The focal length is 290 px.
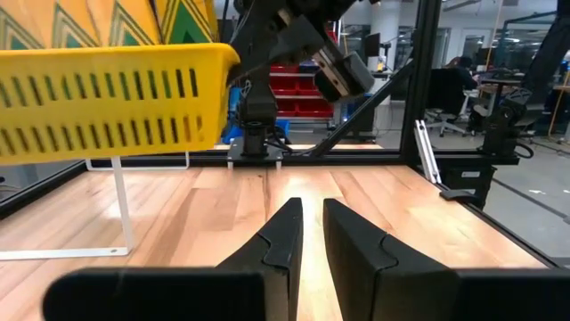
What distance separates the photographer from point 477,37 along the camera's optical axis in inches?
153.79

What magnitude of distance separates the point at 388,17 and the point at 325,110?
1.50 m

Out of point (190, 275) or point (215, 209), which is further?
point (215, 209)

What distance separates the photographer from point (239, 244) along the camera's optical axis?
1.229 feet

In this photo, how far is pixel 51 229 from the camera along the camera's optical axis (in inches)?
15.77

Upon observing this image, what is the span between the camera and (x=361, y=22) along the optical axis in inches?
148.82

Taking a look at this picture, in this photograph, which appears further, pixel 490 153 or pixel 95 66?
pixel 490 153

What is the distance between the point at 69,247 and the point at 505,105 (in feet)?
2.88

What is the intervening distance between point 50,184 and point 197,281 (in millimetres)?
643

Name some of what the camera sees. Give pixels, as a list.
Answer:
- basket (106,106)

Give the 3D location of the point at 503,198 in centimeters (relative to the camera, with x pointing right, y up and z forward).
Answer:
(180.9, -29.4, 238.8)

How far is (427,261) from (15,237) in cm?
51.2

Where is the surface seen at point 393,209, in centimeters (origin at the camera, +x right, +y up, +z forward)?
(17.3, -7.6, 47.0)

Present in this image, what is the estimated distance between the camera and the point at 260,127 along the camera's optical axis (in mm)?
646

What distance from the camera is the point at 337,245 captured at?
8.4 cm

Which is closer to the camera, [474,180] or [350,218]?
[350,218]

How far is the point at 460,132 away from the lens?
3.72m

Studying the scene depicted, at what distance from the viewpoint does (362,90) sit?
0.24m
